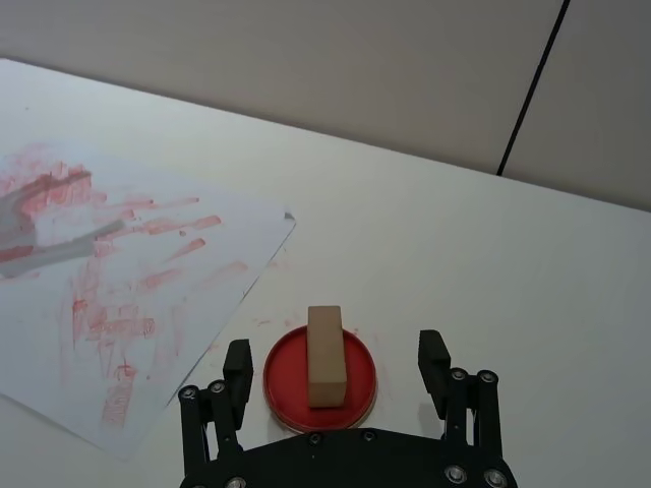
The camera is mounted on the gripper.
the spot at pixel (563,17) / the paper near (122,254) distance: 39.0cm.
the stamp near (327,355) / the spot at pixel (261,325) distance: 7.1cm.
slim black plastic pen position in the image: Not in this picture.
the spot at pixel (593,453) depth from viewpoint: 22.4cm.
